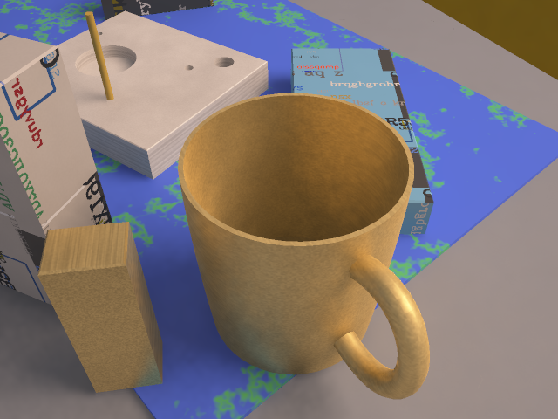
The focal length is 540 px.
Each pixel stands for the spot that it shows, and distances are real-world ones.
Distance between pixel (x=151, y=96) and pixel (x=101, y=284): 18.6 cm
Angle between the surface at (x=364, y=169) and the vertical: 2 deg
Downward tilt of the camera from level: 45 deg
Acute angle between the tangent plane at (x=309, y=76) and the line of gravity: 90 deg
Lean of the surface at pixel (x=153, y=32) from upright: 90 deg
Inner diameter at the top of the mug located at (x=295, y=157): 7.8 cm
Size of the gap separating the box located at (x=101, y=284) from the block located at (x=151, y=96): 10.8 cm
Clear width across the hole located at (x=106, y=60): 4.0 cm
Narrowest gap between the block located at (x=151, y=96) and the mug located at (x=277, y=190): 7.6 cm
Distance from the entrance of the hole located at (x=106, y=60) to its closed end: 0.9 cm
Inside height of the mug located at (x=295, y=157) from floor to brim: 7.9 cm
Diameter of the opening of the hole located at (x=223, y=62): 1.4 cm
